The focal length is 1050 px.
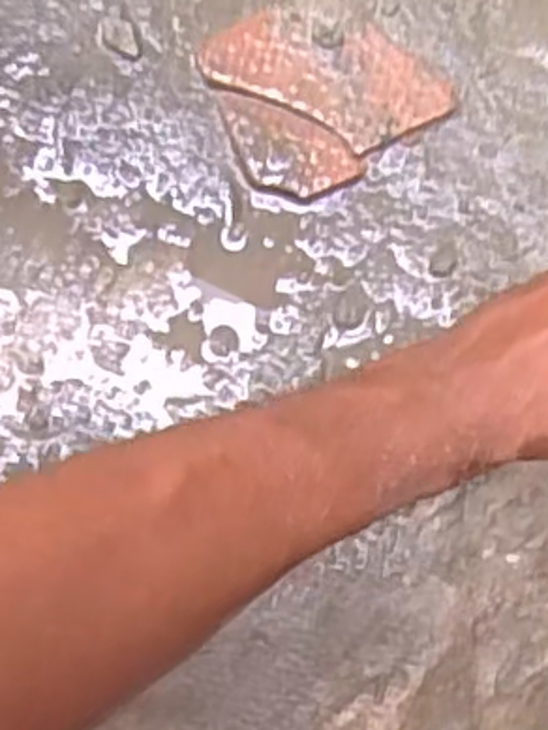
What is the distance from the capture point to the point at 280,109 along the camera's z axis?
55.8 cm

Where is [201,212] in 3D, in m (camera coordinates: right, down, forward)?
(-0.036, -0.078, 0.555)

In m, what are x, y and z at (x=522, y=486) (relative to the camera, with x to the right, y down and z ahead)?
(0.133, 0.065, 0.548)

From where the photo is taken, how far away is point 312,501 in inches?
13.81

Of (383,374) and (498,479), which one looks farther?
(498,479)

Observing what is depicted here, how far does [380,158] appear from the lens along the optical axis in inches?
21.93

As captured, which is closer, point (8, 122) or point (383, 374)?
point (383, 374)

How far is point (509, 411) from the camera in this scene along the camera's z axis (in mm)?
389

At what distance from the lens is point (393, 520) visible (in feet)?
1.744

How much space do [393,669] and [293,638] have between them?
52 millimetres

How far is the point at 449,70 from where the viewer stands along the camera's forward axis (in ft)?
1.844

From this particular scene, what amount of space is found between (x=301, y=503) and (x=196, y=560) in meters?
0.046

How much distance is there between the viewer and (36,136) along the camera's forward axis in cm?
56.1

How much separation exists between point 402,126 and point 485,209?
0.062 metres

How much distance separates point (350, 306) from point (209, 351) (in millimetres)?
76

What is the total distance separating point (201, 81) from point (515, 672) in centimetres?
35.7

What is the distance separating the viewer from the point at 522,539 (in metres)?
0.554

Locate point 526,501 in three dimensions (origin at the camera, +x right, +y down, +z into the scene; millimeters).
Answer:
(136, 74, 553)

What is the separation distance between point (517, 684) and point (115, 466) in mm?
324

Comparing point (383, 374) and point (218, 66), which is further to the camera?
point (218, 66)

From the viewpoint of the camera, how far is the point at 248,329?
545 millimetres
